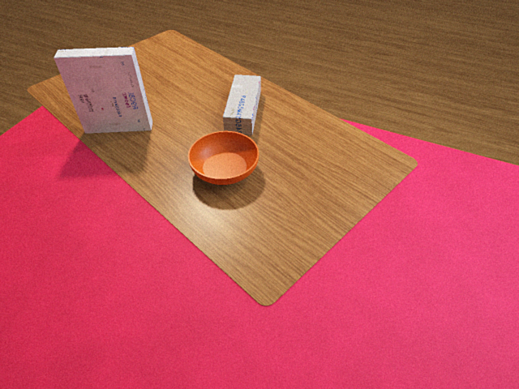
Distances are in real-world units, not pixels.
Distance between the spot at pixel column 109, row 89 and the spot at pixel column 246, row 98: 19.8 cm
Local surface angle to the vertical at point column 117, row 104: 0°
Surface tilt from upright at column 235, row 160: 90°
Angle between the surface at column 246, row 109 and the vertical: 90°
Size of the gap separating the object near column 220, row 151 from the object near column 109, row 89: 9.9 cm
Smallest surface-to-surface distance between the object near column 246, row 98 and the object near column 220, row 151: 3.0 cm
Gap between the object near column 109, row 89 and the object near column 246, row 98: 11.3 cm
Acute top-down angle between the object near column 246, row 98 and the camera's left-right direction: 84°
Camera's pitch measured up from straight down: 42°
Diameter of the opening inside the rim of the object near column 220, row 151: 9.1 cm
